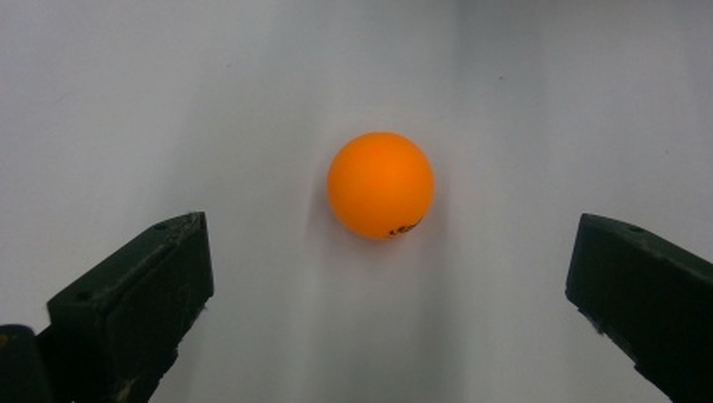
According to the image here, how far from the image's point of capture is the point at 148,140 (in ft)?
0.585

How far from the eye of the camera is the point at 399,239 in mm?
157

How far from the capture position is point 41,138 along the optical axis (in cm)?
18.2

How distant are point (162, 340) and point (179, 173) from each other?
120mm

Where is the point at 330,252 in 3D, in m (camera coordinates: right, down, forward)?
(-0.011, 0.022, 0.156)

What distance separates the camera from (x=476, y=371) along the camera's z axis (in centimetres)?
13.9

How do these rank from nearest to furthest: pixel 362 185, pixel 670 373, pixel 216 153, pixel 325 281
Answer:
pixel 670 373
pixel 362 185
pixel 325 281
pixel 216 153

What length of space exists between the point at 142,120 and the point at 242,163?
0.060 meters

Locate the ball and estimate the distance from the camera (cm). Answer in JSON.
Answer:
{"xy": [382, 187], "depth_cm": 12.3}

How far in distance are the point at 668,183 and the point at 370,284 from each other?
0.451ft

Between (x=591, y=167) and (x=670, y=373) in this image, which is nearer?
(x=670, y=373)

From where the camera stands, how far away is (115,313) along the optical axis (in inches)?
2.23

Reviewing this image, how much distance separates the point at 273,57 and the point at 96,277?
157 mm

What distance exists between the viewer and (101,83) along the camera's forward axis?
0.626 ft

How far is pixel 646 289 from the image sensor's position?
0.222 ft

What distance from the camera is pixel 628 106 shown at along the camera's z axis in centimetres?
17.1

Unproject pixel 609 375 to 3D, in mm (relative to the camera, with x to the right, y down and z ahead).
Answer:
(95, 65, 136)

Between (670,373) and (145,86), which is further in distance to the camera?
(145,86)
